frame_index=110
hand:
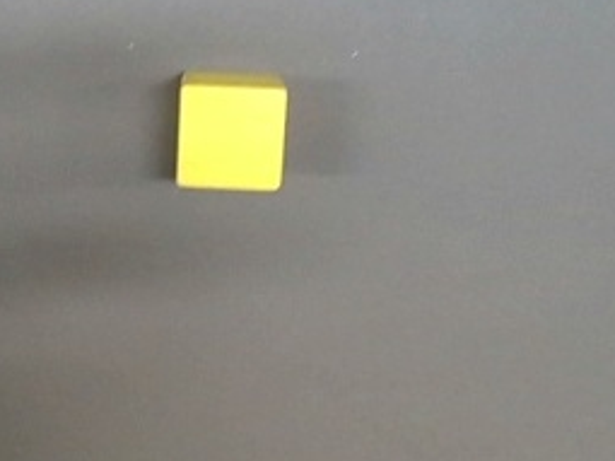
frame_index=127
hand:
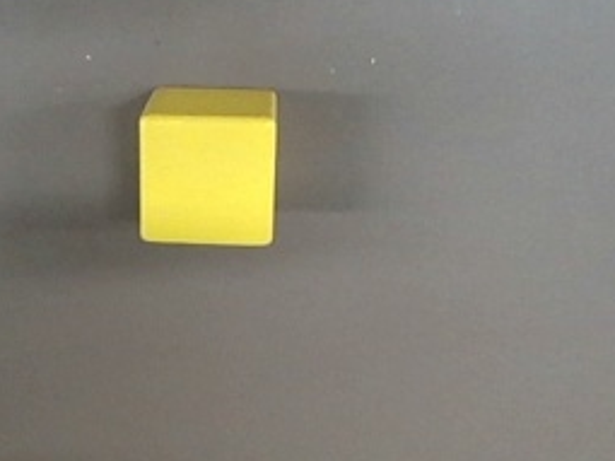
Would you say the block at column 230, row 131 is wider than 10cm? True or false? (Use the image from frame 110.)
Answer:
False.
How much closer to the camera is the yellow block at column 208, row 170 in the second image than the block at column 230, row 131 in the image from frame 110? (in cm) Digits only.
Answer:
9.9
